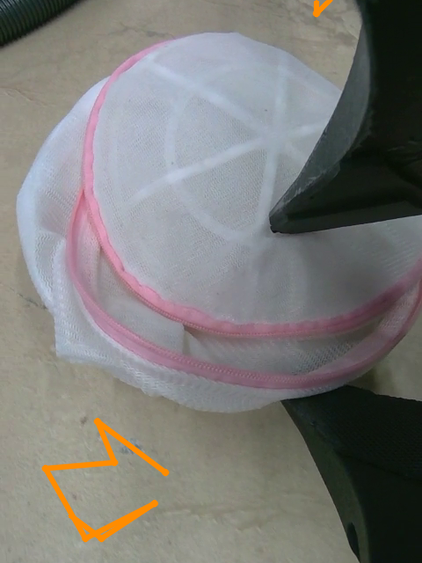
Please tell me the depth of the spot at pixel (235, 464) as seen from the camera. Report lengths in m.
About 0.138 metres

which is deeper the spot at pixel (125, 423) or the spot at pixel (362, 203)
The spot at pixel (125, 423)

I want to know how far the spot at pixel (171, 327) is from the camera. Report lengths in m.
About 0.133 metres

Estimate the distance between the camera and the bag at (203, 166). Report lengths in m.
About 0.149 metres

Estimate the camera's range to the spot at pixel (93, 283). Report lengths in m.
About 0.136 metres

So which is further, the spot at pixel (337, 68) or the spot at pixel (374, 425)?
The spot at pixel (337, 68)

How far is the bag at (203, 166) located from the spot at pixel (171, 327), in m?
About 0.064 metres

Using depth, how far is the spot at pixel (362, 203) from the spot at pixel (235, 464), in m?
About 0.101 metres

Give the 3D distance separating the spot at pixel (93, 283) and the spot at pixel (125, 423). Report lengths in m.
About 0.056 metres

